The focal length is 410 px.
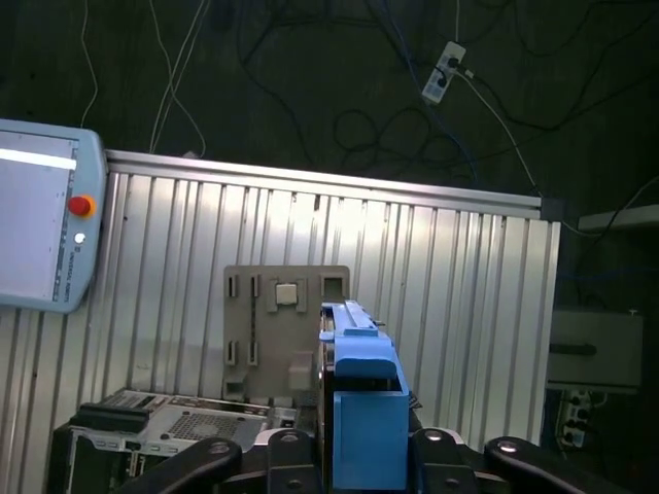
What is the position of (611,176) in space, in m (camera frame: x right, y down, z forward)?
(1.072, -0.290, 1.527)

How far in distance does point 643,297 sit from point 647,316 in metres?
0.071

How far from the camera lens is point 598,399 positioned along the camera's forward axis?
4.866ft

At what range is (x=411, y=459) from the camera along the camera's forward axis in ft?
0.381

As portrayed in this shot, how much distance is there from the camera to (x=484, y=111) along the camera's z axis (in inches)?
60.29

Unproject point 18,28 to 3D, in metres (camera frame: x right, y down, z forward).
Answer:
(-1.195, -0.868, 1.559)

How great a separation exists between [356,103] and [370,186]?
958 millimetres

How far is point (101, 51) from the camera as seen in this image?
1.553m

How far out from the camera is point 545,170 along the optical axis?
152.9 cm

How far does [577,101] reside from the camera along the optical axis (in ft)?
5.021

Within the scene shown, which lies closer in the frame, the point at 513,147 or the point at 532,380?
the point at 532,380

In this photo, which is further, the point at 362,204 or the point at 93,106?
the point at 93,106

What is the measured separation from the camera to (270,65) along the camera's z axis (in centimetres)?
154.2

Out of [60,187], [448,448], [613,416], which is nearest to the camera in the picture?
[448,448]

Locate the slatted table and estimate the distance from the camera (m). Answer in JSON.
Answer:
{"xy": [463, 309], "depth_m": 0.688}

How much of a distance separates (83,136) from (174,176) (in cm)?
14.9

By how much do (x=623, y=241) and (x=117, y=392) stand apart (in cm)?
171.9

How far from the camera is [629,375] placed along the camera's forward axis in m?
1.137

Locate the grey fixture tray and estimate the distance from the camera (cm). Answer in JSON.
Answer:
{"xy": [247, 341], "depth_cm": 66.9}
